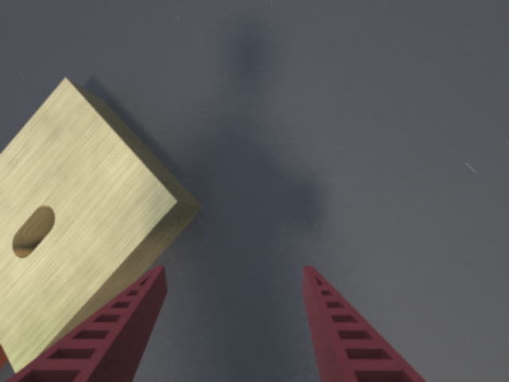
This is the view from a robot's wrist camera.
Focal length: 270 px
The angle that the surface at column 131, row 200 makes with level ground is 0°.
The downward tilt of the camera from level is 73°.
